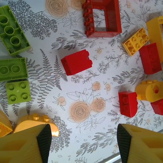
### What's the extra depth of the spot at (160, 74) beyond the red brick at (77, 61)? Use cm. A rough figure will do.
11 centimetres

### How far would I have to move to get from the spot at (148, 118) to the red brick at (77, 61) in a straight line? Use cm. A rough figure will do.
23 centimetres

### So how far away from us is the spot at (31, 48) in this picture? Use cm. A rough figure will do.
22 centimetres

